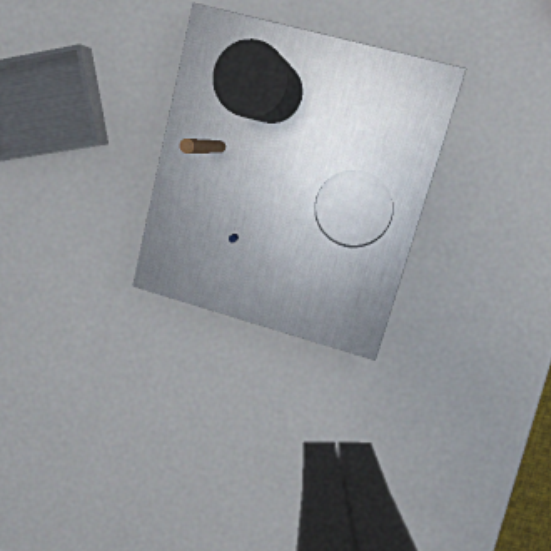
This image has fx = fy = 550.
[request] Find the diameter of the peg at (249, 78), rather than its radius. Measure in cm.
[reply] 4
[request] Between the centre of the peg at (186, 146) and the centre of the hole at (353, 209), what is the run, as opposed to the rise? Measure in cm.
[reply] 10
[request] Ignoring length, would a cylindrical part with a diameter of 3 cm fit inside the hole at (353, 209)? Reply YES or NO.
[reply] YES
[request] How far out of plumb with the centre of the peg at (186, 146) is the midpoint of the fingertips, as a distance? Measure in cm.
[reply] 11
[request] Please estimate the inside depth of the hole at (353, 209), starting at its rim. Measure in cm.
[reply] 1
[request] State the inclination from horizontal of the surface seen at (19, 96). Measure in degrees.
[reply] 0
